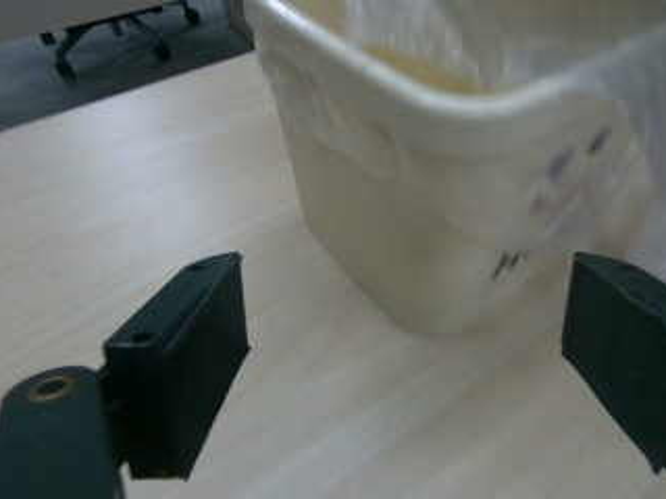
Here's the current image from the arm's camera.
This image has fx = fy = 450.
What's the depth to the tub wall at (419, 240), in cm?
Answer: The tub wall at (419, 240) sits about 19 centimetres away.
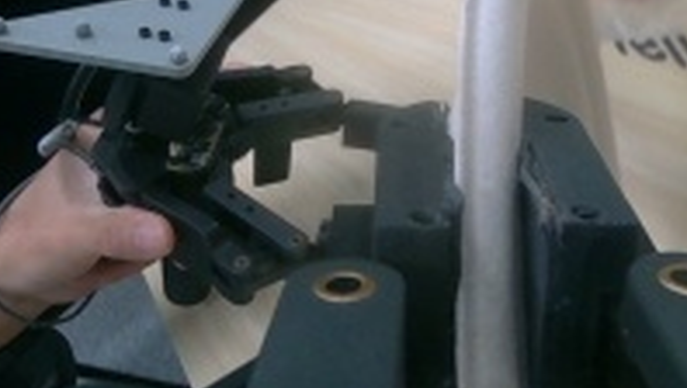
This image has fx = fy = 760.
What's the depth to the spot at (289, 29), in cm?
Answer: The spot at (289, 29) sits about 56 centimetres away.
